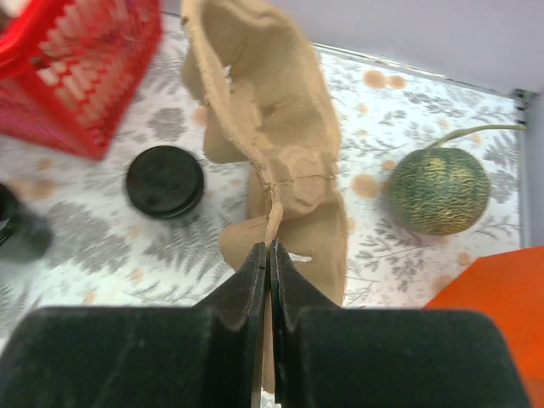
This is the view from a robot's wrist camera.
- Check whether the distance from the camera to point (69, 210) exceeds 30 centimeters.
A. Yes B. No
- A.
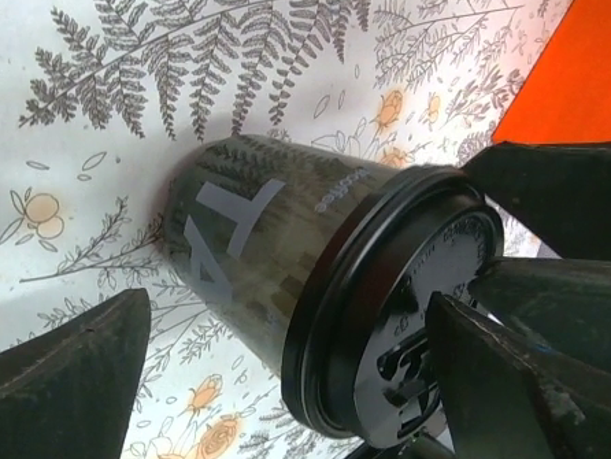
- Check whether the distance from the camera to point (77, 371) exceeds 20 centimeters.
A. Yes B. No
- B.
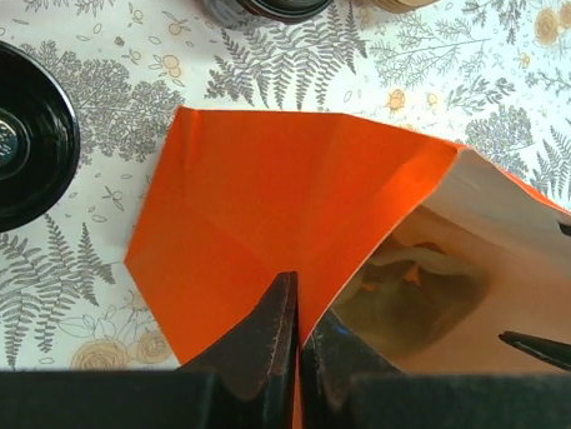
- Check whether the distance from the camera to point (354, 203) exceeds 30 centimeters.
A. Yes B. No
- B.
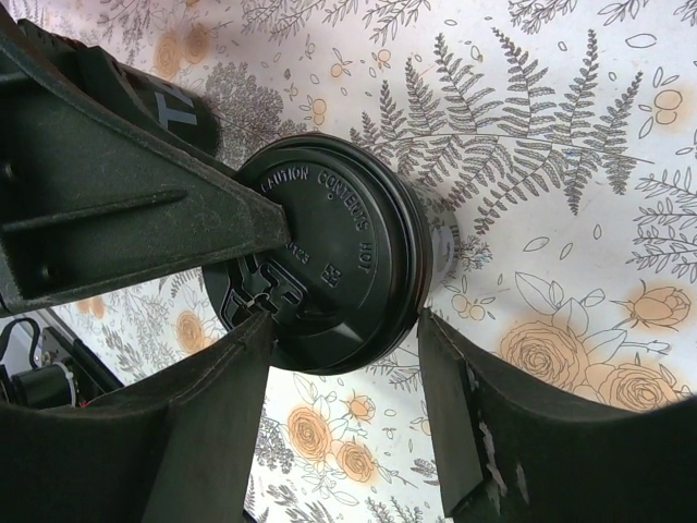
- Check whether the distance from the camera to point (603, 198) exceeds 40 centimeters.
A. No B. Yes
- A.
